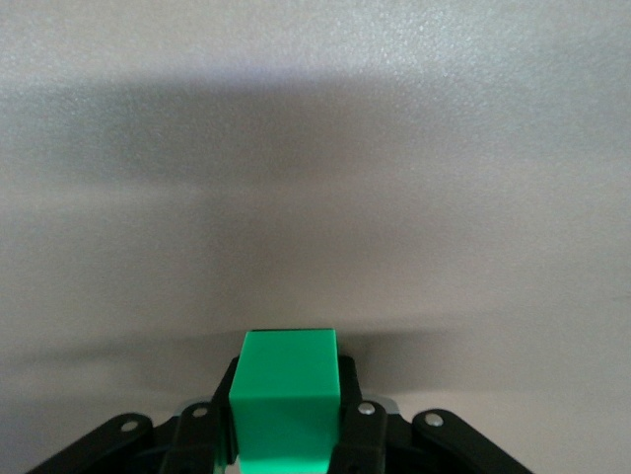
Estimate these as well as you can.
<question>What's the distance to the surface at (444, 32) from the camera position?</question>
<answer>11 cm</answer>
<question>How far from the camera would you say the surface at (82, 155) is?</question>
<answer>12 cm</answer>
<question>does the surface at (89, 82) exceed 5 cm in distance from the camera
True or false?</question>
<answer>true</answer>
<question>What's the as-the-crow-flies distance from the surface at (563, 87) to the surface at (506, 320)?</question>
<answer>8 cm</answer>
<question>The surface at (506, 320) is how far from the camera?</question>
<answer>14 cm</answer>
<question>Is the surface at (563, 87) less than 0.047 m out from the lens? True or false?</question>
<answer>false</answer>
